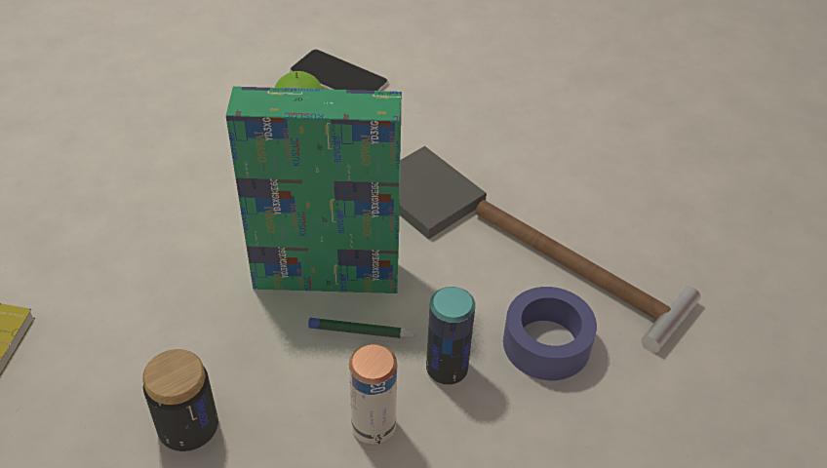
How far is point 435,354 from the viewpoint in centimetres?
112.8

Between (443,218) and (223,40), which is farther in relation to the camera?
(223,40)

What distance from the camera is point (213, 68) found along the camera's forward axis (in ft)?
5.227

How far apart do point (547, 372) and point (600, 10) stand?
33.09 inches

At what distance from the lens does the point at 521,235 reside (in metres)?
1.320

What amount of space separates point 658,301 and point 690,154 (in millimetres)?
338

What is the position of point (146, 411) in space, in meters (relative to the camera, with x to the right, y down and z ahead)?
(-0.321, 0.214, 1.132)

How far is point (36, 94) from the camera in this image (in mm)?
1536

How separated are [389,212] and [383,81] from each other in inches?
18.66

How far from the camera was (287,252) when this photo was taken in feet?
3.967

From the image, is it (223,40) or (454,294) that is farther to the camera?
(223,40)

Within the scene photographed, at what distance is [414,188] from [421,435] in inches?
15.67

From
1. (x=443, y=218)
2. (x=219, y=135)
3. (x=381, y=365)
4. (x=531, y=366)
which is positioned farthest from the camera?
(x=219, y=135)

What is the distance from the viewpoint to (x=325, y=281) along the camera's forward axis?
49.22 inches

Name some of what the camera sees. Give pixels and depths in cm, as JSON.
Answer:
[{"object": "jar", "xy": [180, 400], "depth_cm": 102.2}, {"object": "marker", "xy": [359, 328], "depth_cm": 121.0}]

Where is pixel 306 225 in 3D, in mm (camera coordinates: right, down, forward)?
(-133, -10, 1173)

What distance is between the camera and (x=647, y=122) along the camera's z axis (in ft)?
5.000

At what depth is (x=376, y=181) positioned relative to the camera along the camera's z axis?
1.115 meters
